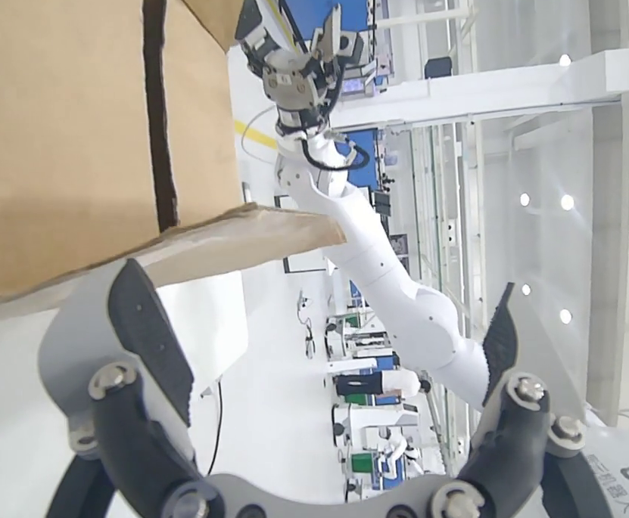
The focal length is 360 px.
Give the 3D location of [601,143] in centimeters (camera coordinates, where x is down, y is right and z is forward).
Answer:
(-174.1, 428.5, 515.4)

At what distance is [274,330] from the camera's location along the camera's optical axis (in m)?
2.976

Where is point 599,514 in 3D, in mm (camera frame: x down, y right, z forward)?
(49, 54, 62)

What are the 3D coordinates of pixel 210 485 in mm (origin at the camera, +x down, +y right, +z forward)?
(41, -19, 63)

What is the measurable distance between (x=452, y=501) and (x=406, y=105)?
20.586 feet

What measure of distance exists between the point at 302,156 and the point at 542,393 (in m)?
0.456

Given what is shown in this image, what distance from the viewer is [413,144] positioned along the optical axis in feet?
23.997

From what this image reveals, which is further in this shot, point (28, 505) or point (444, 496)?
point (28, 505)

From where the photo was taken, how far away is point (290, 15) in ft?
12.891

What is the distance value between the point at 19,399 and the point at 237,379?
2.003 meters

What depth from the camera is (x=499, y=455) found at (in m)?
0.067

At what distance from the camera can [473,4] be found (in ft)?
18.744

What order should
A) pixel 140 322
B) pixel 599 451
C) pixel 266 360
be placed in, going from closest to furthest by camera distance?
pixel 140 322 < pixel 599 451 < pixel 266 360

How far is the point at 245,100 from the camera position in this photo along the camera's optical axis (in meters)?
2.791

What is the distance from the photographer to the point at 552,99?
4.888 metres

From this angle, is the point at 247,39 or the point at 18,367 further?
the point at 247,39

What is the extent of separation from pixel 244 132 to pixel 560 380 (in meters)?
2.875

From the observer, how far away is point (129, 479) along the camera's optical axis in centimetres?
6.8

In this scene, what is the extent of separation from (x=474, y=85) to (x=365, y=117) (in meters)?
1.687

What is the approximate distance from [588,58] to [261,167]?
4648 mm

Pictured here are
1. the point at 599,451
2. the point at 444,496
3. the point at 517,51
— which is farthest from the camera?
the point at 517,51

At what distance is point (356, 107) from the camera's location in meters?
5.955
